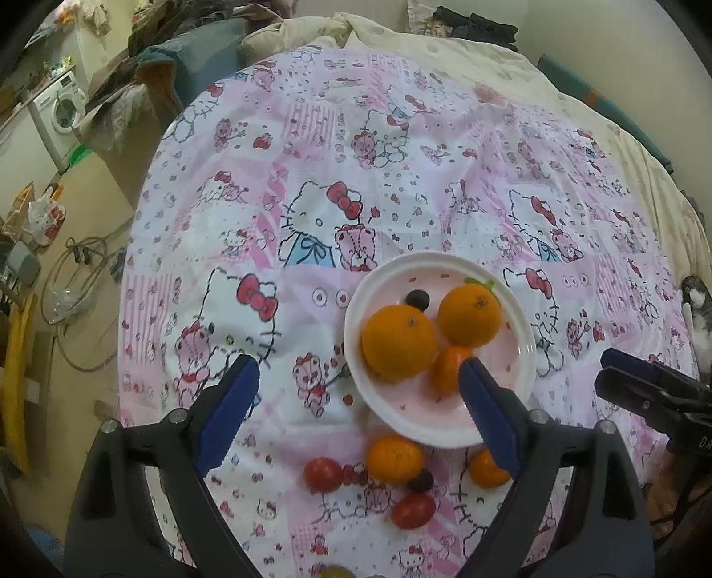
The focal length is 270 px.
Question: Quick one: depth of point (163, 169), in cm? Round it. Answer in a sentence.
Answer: Point (163, 169) is at a depth of 26 centimeters.

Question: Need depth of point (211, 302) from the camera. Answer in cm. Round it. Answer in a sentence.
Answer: The camera sees point (211, 302) at a depth of 22 centimeters.

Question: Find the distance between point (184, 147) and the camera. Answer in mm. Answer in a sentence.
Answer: The camera sees point (184, 147) at a depth of 274 millimeters.

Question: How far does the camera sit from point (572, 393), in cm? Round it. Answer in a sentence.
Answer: Point (572, 393) is at a depth of 23 centimeters.

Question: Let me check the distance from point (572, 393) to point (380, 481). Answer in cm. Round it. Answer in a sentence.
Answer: The distance of point (572, 393) from point (380, 481) is about 24 centimeters.

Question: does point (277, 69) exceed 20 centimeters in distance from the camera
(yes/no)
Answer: Yes.

